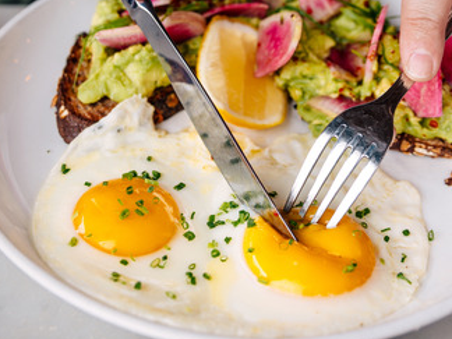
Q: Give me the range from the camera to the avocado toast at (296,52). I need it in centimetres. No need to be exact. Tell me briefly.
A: The avocado toast at (296,52) sits 40 centimetres from the camera.
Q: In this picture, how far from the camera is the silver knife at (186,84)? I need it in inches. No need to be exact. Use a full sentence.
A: In camera coordinates, the silver knife at (186,84) has a depth of 13 inches.
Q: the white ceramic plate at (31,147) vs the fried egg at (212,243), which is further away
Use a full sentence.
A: From the camera's viewpoint, the farther of the white ceramic plate at (31,147) and the fried egg at (212,243) is the white ceramic plate.
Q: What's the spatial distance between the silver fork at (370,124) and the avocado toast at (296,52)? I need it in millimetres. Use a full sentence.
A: A string stretched from the silver fork at (370,124) to the avocado toast at (296,52) would measure 77 millimetres.
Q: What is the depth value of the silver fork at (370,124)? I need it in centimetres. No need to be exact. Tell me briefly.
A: The depth of the silver fork at (370,124) is 33 centimetres.
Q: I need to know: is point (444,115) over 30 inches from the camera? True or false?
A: False
